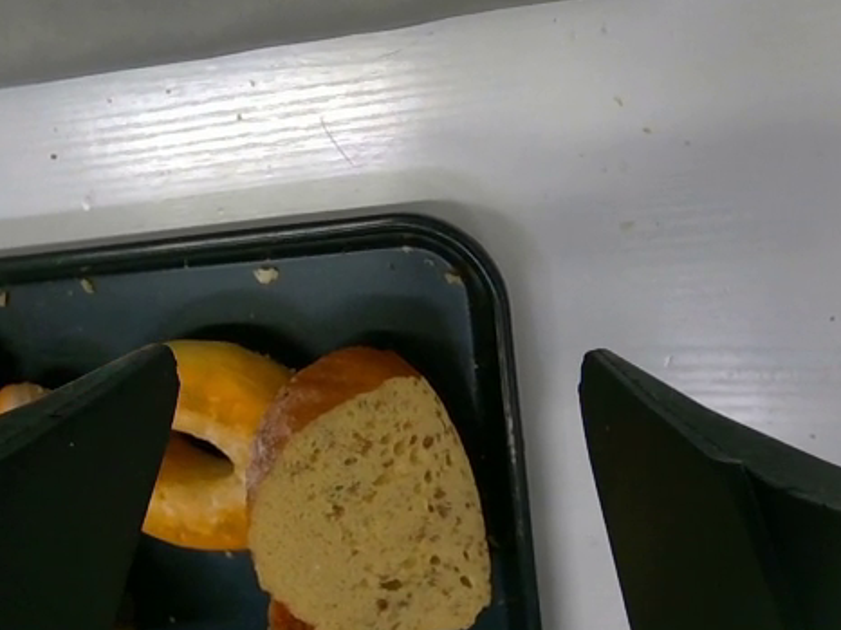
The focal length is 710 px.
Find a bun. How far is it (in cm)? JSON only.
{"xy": [369, 535], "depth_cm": 24.9}
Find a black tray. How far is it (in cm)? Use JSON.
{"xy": [399, 282], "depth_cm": 27.1}
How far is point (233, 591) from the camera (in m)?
0.321
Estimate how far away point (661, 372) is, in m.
0.264
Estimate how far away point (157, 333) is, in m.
0.293
